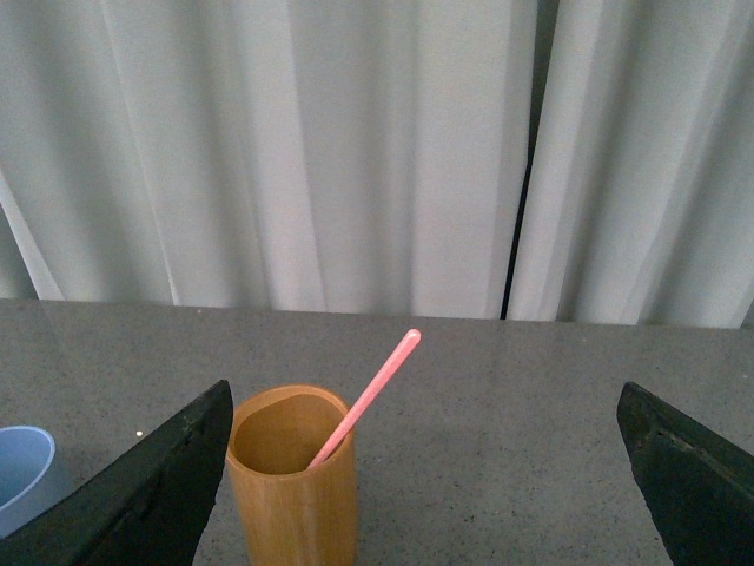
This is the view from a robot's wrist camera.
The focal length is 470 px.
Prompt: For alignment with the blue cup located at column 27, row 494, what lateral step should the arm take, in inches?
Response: left: 8.7 inches

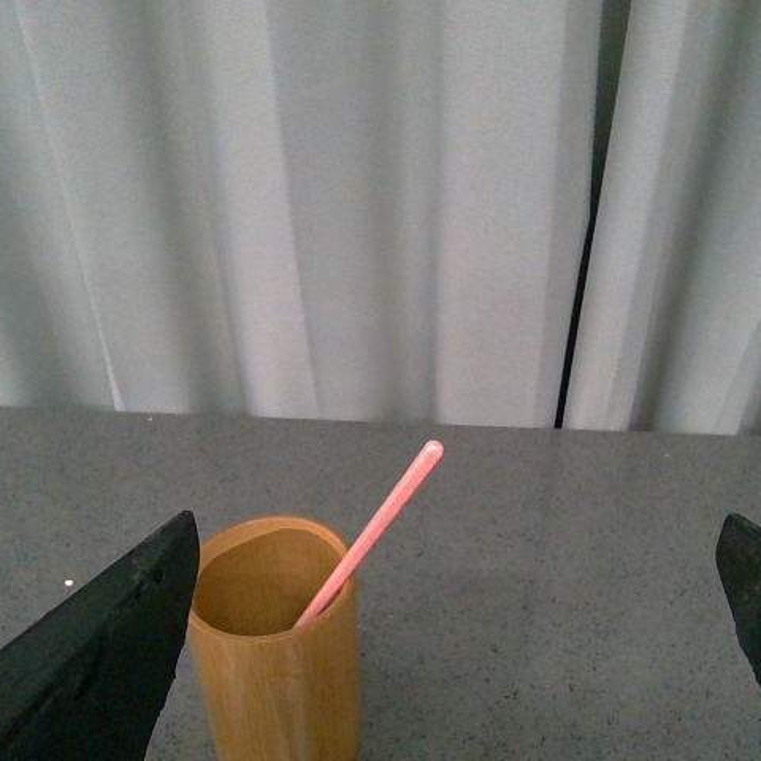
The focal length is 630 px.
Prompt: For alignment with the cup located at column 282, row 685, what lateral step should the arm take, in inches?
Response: left: 2.2 inches

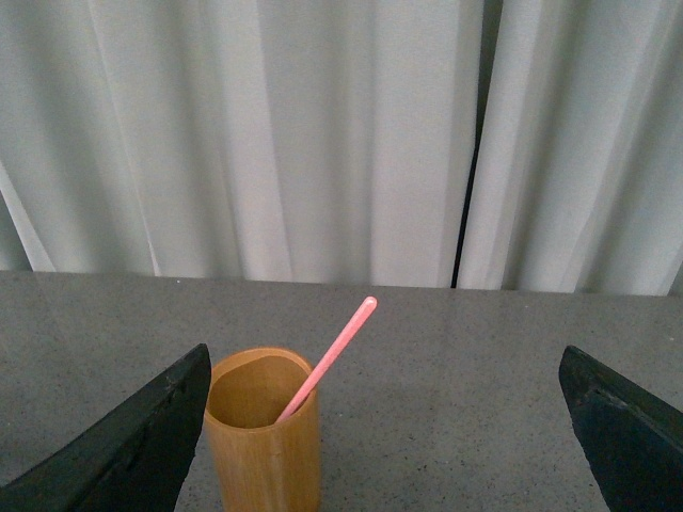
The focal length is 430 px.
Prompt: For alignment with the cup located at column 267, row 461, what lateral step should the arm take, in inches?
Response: left: 2.2 inches

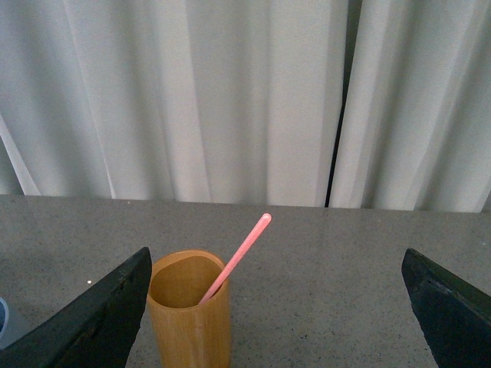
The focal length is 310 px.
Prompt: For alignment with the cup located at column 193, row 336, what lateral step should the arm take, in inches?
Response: left: 2.2 inches

